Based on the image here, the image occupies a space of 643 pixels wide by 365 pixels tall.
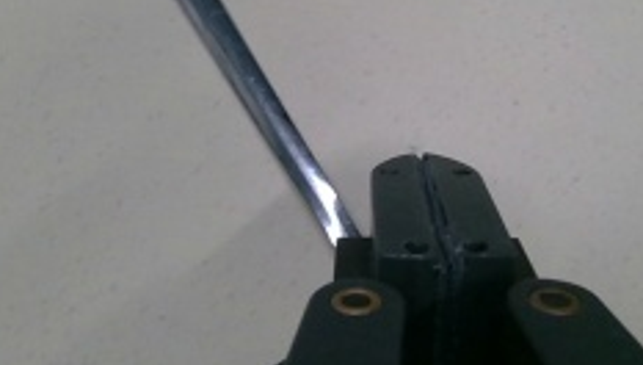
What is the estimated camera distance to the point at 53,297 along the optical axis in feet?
0.37

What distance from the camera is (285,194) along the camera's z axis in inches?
4.72

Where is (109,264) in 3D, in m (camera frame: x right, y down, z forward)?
(-0.040, 0.015, 0.116)

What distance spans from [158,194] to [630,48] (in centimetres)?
10.8

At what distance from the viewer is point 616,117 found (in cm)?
12.6

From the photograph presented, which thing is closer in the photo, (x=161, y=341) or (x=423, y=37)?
(x=161, y=341)

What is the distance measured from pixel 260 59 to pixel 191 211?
3.6 cm

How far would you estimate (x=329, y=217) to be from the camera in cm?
11.6

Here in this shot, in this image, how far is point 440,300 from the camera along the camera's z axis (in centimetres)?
7.8

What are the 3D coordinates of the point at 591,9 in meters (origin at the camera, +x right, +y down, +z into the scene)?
(0.063, -0.040, 0.134)

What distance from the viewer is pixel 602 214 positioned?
119 millimetres

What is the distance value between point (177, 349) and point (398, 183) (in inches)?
2.03

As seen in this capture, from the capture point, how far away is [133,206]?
0.12 metres

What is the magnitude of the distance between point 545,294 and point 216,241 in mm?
65

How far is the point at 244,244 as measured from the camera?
0.12 metres

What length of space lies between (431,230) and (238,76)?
0.210 feet

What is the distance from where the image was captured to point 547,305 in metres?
0.07

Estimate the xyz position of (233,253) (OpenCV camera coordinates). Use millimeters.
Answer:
(-17, 13, 116)

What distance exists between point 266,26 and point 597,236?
0.271 ft
